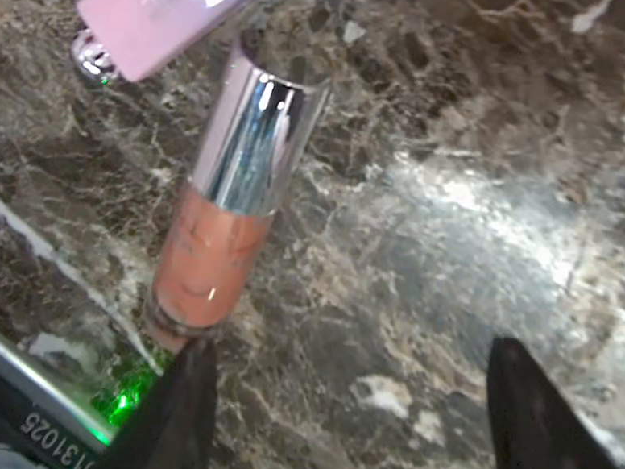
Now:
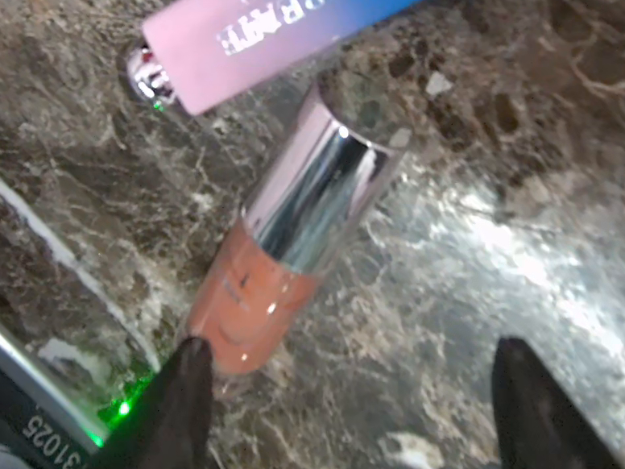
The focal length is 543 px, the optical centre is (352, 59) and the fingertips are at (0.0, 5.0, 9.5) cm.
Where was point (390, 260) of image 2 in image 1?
[335, 206]
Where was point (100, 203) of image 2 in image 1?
[70, 192]
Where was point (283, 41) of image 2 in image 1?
[199, 1]
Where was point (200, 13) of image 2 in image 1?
out of view
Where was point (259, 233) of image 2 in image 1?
[204, 185]
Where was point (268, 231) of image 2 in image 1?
[212, 182]
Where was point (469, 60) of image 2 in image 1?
[376, 6]
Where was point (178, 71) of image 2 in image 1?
[113, 42]
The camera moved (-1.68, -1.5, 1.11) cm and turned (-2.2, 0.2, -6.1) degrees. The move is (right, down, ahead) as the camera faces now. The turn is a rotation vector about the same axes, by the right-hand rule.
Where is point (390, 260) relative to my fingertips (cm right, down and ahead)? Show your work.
In image 1: (335, 206)
Lens distortion: small
With the camera's turn undone = (335, 206) rotated by (2.2, -0.2, 6.1) degrees = (319, 181)
Parallax in y = 181 − 260 = -79 px
Pixels from centre = 181 − 59 = 122 px
Depth = (focal length × move down − pixels from centre × move ahead) / parallax = (543 × (-1.5) − 122 × 1.11) / (-79) = (-814.5 − 135.42) / (-79) = -949.92 / (-79) = 12.0 cm
Right of the camera ≈ 0.9 cm
Down from the camera ≈ 4.2 cm
Offset = (right, down, depth) − fingertips = (0.9, 4.2, 12.0) − (0.0, 5.0, 9.5) = (0.9, -0.8, 2.5) cm
Would closing now pinch that exact spot? no
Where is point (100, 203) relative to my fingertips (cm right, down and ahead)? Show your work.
In image 1: (70, 192)
Lens distortion: small
With the camera's turn undone = (70, 192) rotated by (2.2, -0.2, 6.1) degrees = (58, 140)
Parallax in y = 140 − 203 = -63 px
Pixels from centre = 140 − 59 = 81 px
Depth = (focal length × move down − pixels from centre × move ahead) / parallax = (543 × (-1.5) − 81 × 1.11) / (-63) = (-814.5 − 89.91) / (-63) = -904.41 / (-63) = 14.4 cm
Right of the camera ≈ -6.6 cm
Down from the camera ≈ 3.6 cm
Offset = (right, down, depth) − fingertips = (-6.6, 3.6, 14.4) − (0.0, 5.0, 9.5) = (-6.6, -1.4, 4.9) cm
Would closing now pinch that exact spot? no
